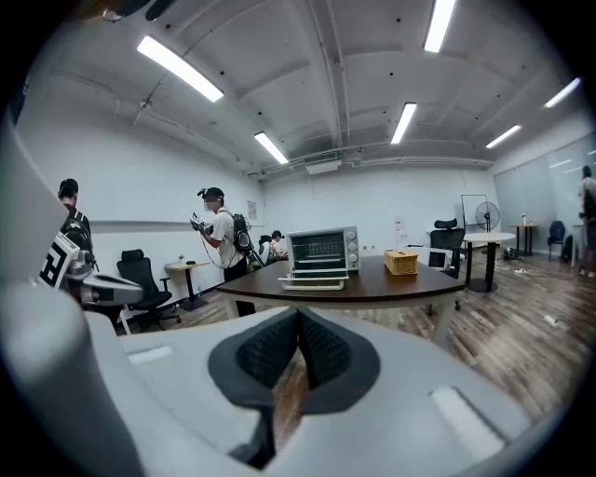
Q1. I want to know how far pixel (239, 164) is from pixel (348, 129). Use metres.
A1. 2.83 m.

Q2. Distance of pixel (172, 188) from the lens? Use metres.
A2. 2.01 m.

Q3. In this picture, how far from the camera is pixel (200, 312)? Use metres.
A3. 1.88 m.

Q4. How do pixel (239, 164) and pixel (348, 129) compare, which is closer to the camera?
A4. Pixel (348, 129).

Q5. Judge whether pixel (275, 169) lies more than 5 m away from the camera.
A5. Nope.

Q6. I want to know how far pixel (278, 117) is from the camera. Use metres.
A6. 2.39 m.

